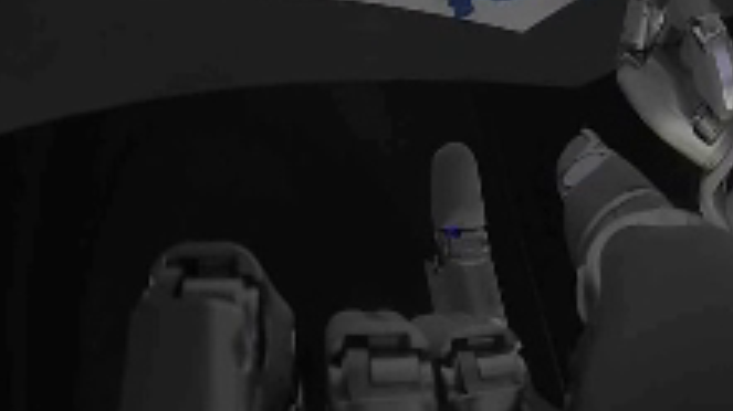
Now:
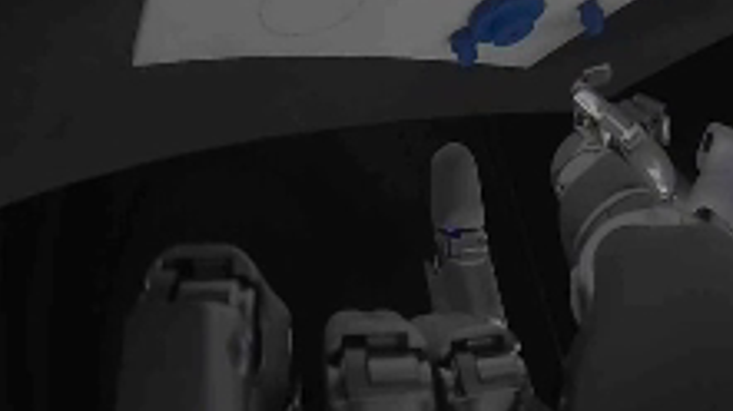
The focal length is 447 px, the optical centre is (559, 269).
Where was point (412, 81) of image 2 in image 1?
[406, 34]
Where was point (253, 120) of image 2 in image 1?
[241, 64]
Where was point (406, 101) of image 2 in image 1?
[398, 56]
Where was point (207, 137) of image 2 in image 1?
[193, 78]
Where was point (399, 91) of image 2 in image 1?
[392, 44]
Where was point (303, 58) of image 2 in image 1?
out of view
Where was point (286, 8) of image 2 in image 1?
out of view
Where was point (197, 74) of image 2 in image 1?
[185, 5]
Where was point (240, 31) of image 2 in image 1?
out of view
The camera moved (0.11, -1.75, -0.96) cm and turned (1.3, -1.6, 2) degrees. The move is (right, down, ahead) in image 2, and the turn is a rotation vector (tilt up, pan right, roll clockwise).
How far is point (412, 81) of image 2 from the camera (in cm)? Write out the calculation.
Same point in image 1: (406, 34)
Lens distortion: too large to triangulate
Depth by eye ≈ 38.8 cm
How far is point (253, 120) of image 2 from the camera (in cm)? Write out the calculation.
Same point in image 1: (241, 64)
Lens distortion: too large to triangulate
Depth by eye ≈ 29.8 cm
